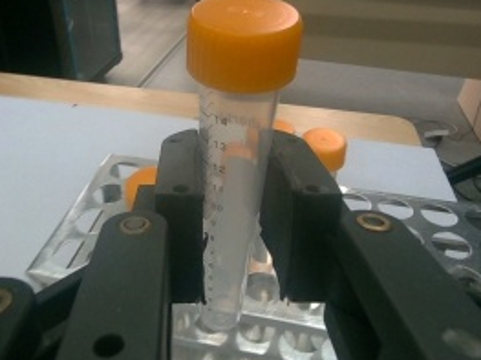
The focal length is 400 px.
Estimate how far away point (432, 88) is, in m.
2.094
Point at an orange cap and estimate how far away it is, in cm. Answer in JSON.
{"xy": [244, 26], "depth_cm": 6.2}
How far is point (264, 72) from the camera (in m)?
0.065
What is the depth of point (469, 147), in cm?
165.1
